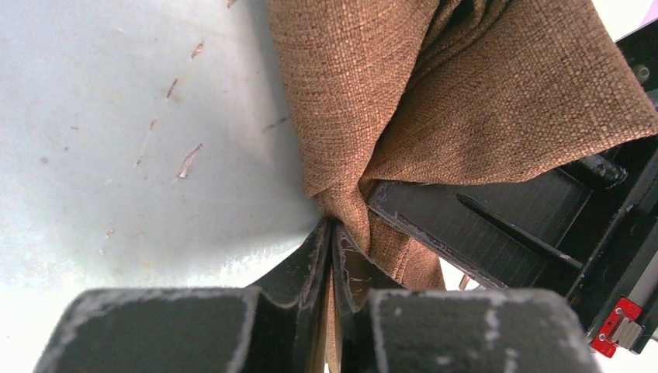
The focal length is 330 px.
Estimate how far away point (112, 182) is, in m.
0.081
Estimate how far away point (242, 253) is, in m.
0.123
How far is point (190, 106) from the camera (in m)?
0.086
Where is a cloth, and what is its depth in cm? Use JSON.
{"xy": [448, 91], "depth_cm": 10.8}
